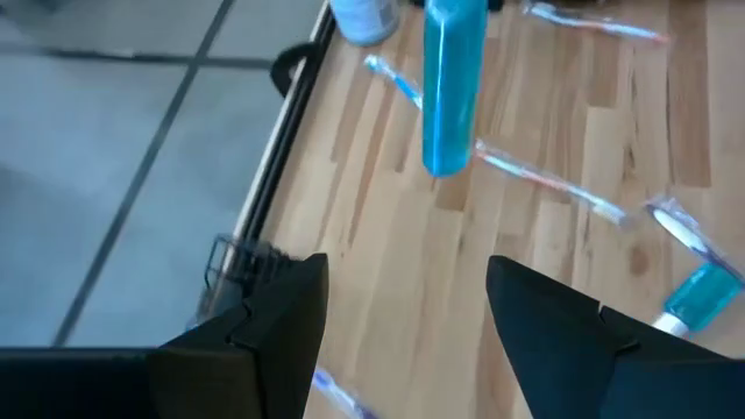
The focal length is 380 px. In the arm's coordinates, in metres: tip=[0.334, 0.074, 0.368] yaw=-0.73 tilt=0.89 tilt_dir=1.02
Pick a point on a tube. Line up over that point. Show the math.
Tube: at (453, 80)
Going straight down, the gripper lands at: (456, 389)
Gap right in the image ≈ 0.020 m
Gap up in the image ≈ 0.072 m
Image right, in the arm's axes = (cos(yaw), sin(yaw)) = (cos(-0.73), sin(-0.73)) = (0.745, -0.667)
Image up, in the arm's axes = (-sin(yaw), cos(yaw)) = (0.667, 0.745)
Move = gap right · image right + gap up · image up = 0.020 · (0.745, -0.667) + 0.072 · (0.667, 0.745) = (0.063, 0.040) m
Target = tip + move = (0.334, 0.074) + (0.063, 0.040) = (0.397, 0.114) m
Length of the move = √(0.063² + 0.040²) = 0.075 m
Lined up before the move (within 0.02 m)? 0.075 ≥ 0.02, so no
